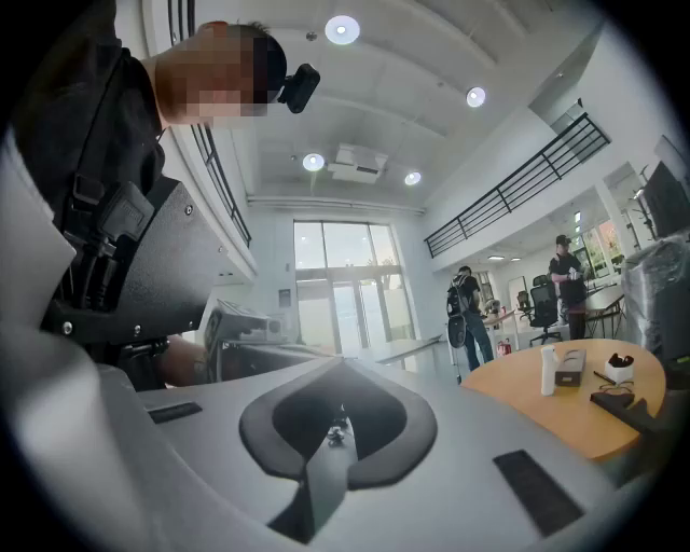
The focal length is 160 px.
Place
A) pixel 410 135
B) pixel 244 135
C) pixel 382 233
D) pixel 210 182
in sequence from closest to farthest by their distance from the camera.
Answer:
pixel 210 182, pixel 244 135, pixel 410 135, pixel 382 233

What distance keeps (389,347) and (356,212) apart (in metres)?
6.562

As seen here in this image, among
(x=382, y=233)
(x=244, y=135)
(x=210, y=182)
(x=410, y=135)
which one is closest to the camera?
(x=210, y=182)

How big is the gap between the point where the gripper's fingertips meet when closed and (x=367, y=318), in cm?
689.0

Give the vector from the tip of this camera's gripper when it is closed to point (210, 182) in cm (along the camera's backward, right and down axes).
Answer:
(-200.9, -227.9, -163.9)

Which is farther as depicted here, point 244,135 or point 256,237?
point 256,237

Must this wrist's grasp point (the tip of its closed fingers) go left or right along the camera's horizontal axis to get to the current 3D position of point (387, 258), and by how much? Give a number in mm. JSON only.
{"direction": "right", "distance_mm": 2212}

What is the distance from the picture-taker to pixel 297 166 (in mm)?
6052

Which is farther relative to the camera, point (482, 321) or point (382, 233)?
point (382, 233)

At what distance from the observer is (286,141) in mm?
4920

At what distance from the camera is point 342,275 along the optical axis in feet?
22.685

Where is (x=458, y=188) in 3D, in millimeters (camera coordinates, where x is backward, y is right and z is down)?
(-5897, 5220, -3895)

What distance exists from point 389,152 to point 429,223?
13.603ft

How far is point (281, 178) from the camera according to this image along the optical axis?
6467 millimetres

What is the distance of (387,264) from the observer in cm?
772.2

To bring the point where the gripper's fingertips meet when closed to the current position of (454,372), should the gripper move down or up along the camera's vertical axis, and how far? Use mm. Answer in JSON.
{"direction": "down", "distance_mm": 2424}

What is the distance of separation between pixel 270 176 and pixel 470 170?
8691 millimetres

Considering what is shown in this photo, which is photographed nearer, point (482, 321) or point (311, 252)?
point (482, 321)

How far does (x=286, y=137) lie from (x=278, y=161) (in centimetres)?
109.9

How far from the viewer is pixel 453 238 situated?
21.541ft

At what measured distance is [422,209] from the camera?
807.7 cm

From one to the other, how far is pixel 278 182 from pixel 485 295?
13.760 metres

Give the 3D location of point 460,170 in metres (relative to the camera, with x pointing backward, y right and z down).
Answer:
(-5.550, 5.247, -4.613)

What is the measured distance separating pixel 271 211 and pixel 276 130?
3266mm

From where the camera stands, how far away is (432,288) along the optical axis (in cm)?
756.2

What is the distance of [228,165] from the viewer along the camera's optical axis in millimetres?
3547

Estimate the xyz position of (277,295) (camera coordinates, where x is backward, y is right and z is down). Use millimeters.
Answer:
(-5564, -2352, 779)
